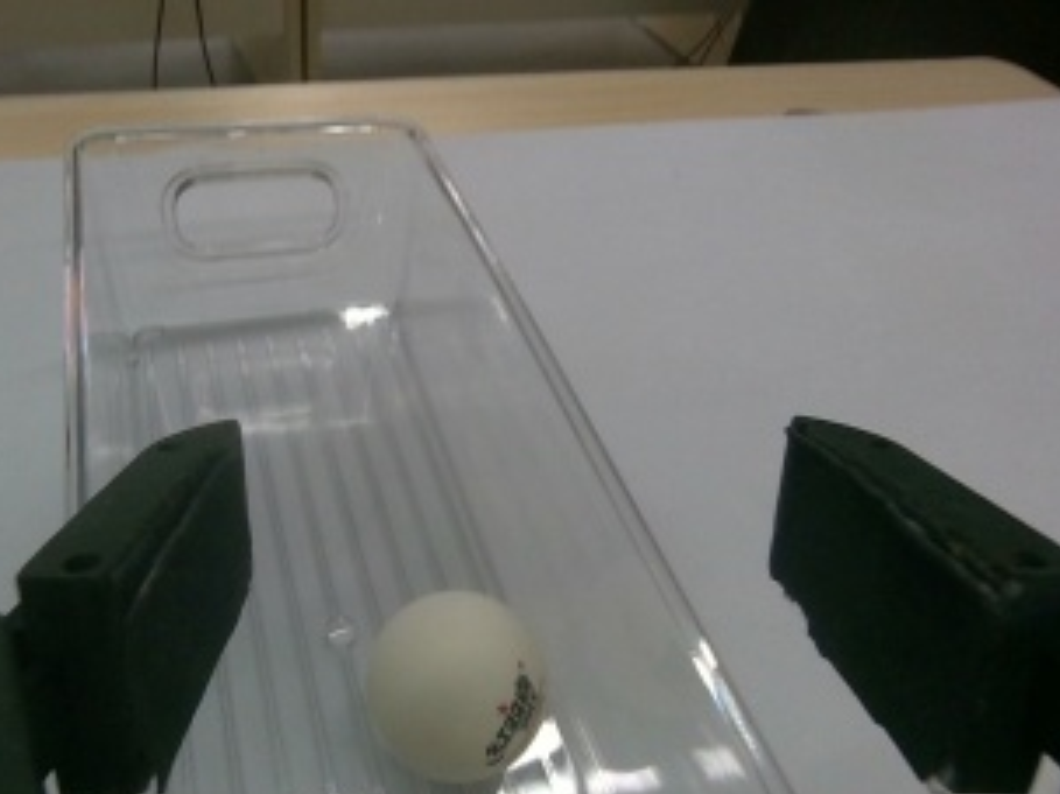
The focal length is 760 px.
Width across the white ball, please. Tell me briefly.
It measures about 3.8 cm.

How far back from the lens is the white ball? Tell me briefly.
The white ball sits about 15.9 cm away.

